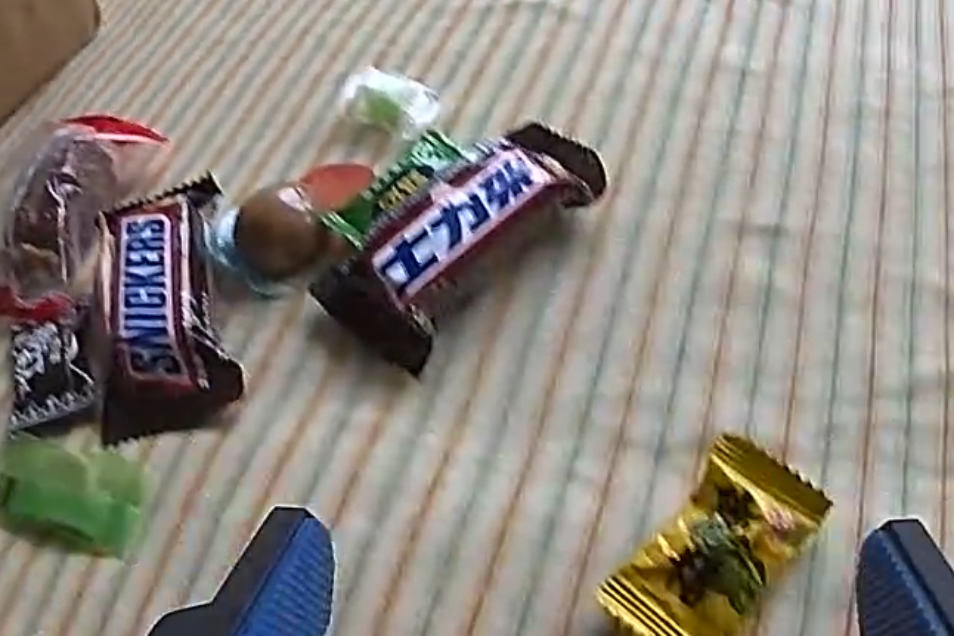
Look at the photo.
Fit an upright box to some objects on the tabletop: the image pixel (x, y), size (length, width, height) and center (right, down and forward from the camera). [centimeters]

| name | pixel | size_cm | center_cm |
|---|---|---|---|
| brown chocolate bar | [169, 369] | [6.7, 4.0, 1.8] | [-8.5, -0.2, 23.7] |
| brown chocolate bar | [421, 260] | [7.9, 3.4, 1.7] | [-0.2, -2.1, 23.6] |

